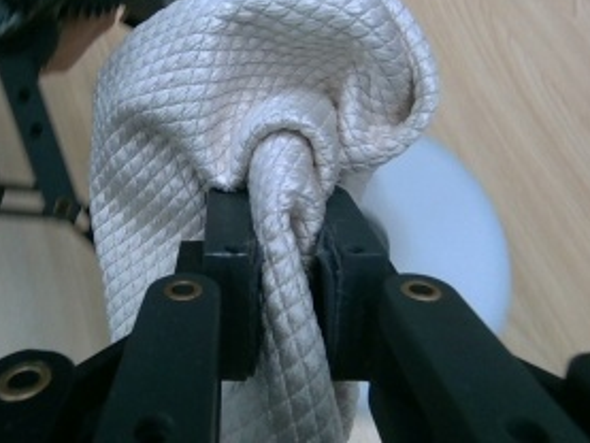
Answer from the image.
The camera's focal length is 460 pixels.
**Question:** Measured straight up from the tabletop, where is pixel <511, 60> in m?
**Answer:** 0.000 m

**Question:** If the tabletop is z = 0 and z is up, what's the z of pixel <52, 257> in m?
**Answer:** 0.017 m

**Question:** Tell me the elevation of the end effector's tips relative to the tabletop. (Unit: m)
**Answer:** 0.140 m

